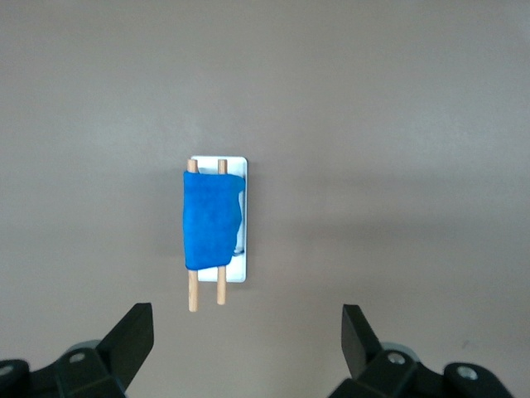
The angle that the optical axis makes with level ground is 83°.
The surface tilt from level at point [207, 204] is 28°.
